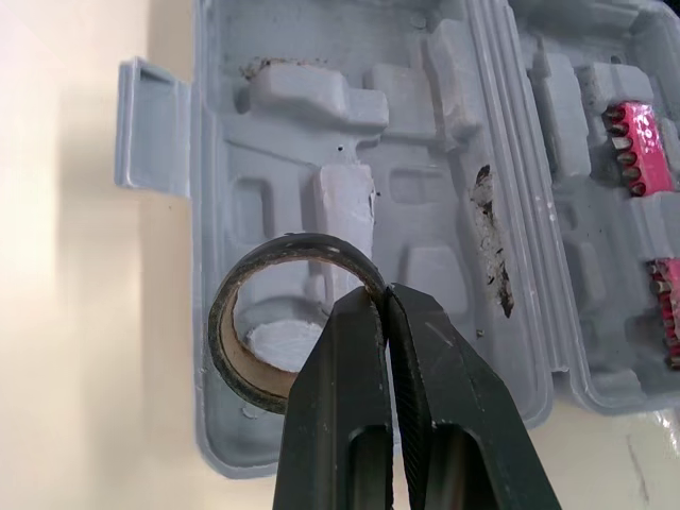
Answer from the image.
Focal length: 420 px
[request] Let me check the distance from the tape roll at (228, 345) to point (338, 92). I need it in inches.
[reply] Approximately 3.7 in
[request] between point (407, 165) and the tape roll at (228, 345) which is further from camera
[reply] Point (407, 165)
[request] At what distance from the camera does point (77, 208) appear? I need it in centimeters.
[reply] Approximately 13.2 cm
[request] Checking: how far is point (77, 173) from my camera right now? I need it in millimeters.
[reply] Approximately 134 mm
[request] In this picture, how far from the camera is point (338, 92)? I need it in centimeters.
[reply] Approximately 14.5 cm
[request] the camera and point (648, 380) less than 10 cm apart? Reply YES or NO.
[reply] NO
